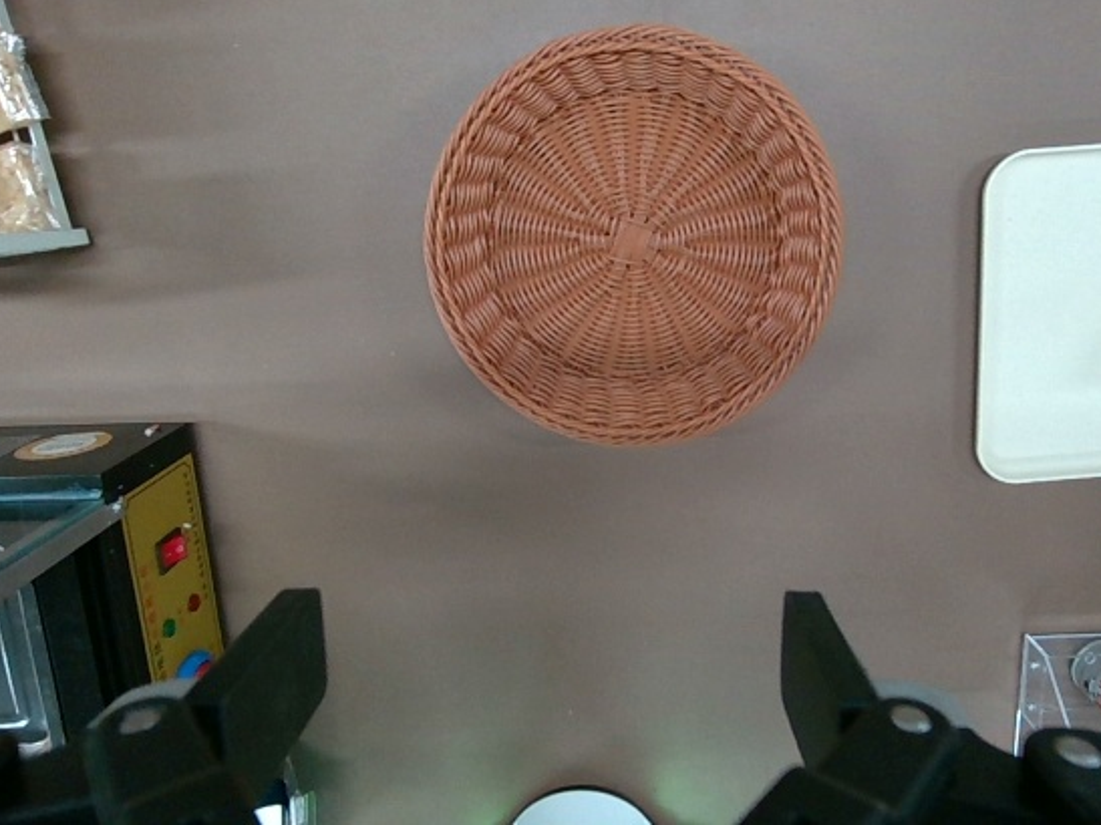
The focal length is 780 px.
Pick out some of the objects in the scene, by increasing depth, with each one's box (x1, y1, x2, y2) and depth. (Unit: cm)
white round object: [14, 431, 113, 461], 57.7 cm
round wicker basket: [425, 26, 843, 445], 59.0 cm

